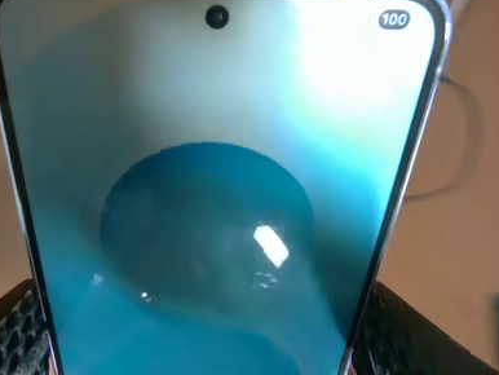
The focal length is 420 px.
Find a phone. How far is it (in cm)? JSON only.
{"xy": [215, 98], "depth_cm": 7.0}
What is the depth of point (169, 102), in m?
0.071
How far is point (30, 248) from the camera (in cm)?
8.5
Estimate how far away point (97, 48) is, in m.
0.066
